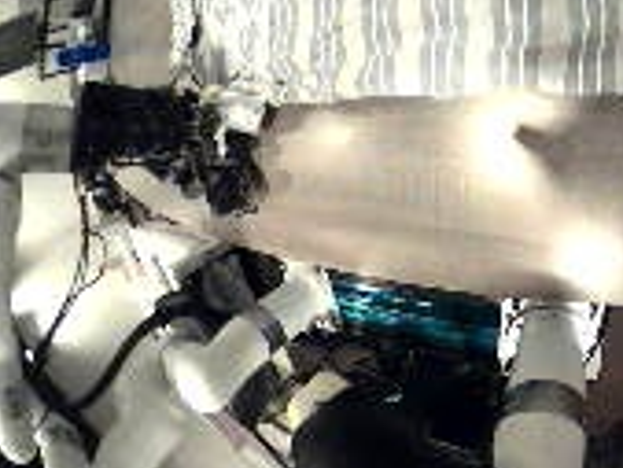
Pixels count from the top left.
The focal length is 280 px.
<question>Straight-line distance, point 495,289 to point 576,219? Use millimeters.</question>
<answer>111 millimeters</answer>
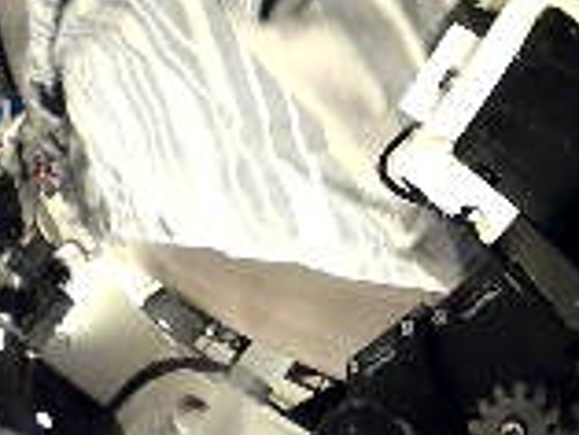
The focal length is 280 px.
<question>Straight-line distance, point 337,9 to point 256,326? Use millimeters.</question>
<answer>390 millimeters</answer>
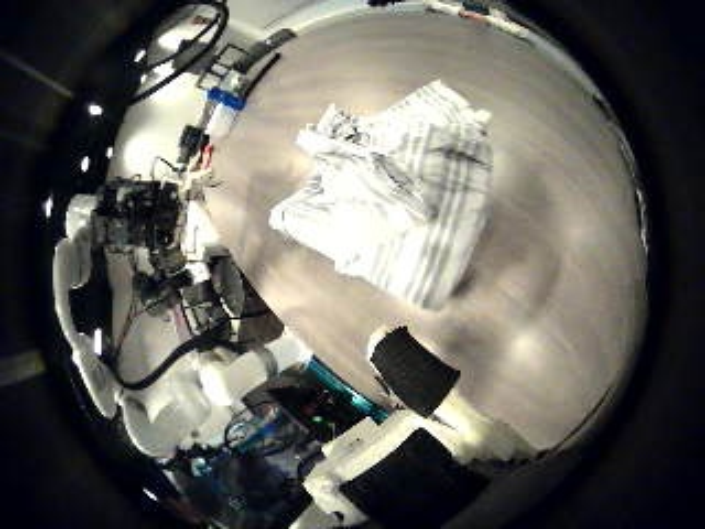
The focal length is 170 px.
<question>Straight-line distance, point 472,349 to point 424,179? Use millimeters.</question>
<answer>269 millimeters</answer>
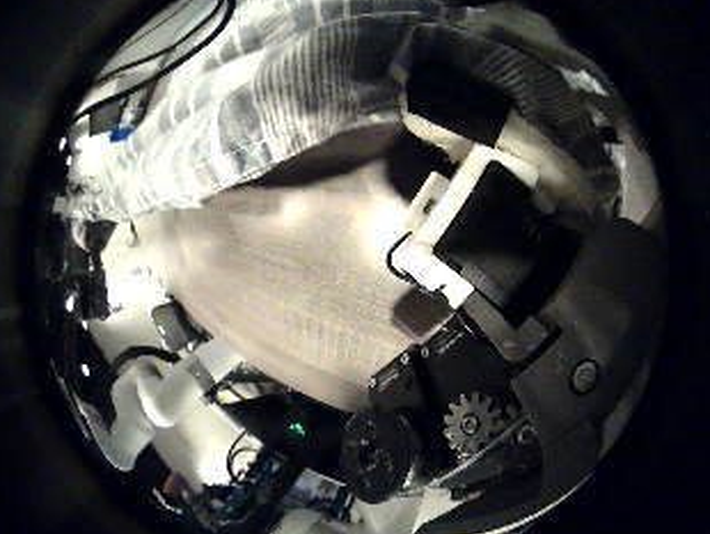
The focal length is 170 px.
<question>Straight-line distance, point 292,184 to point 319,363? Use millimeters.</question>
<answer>162 millimeters</answer>
